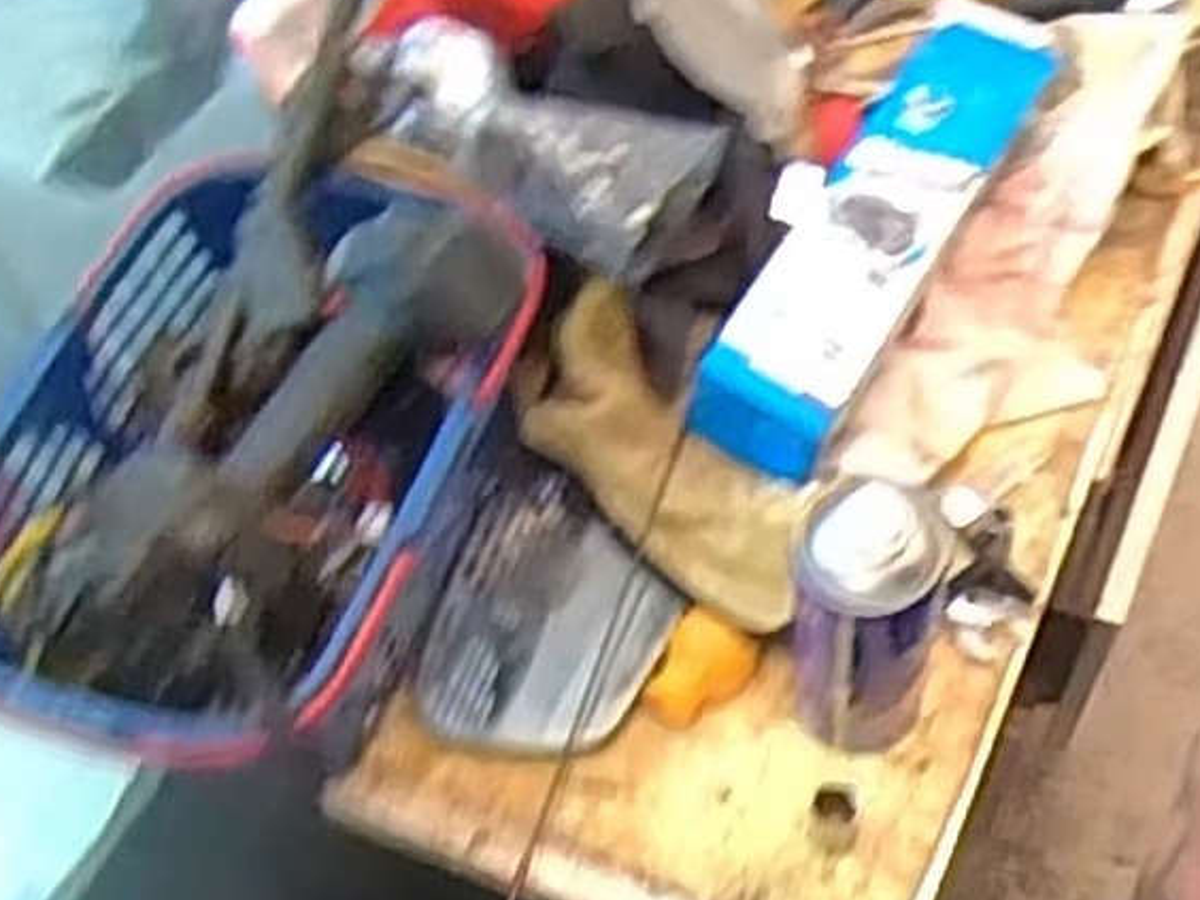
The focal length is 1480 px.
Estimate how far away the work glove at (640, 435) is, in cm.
78.4
